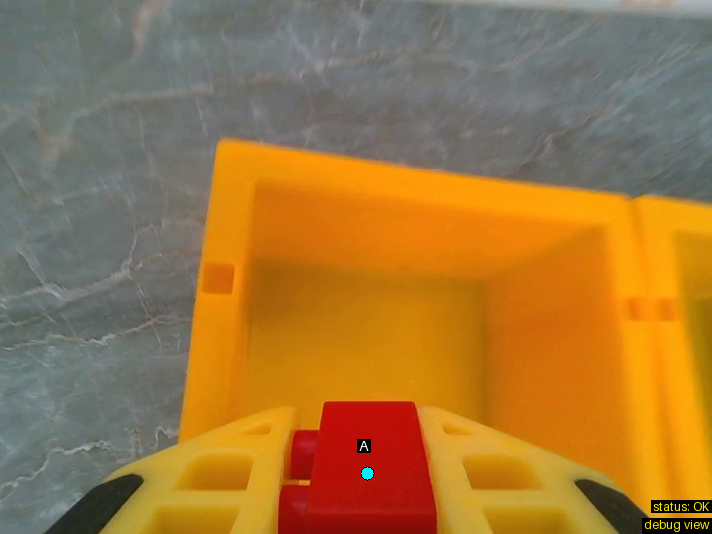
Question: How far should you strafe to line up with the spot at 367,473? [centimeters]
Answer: Right by 0.2 centimetres.

